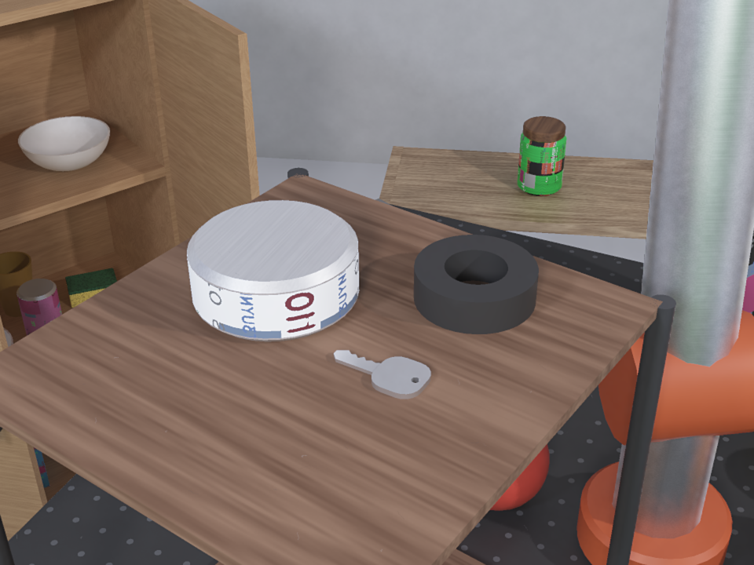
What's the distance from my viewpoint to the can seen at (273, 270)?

approximately 50.4 cm

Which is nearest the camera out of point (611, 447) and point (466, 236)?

point (466, 236)

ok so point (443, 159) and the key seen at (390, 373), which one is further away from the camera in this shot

point (443, 159)

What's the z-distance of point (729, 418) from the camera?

approximately 64.2 cm

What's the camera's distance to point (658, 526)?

approximately 70.4 cm

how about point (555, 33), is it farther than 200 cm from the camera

yes

